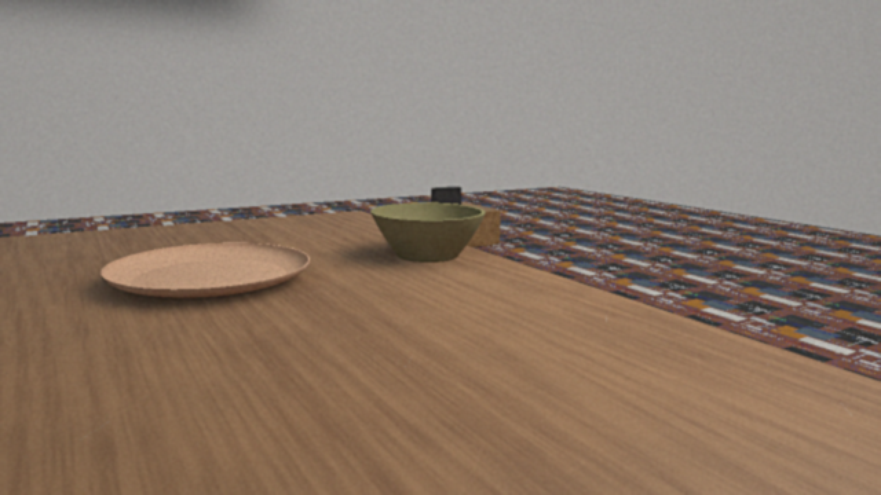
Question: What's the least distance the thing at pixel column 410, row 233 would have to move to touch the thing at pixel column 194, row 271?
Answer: about 75 millimetres

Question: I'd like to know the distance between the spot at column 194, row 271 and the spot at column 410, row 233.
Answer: about 188 millimetres

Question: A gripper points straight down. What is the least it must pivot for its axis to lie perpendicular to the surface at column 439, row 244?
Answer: about 58 deg

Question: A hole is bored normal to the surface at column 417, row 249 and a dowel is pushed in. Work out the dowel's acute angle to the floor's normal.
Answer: about 56 deg

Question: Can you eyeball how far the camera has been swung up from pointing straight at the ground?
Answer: about 78 deg

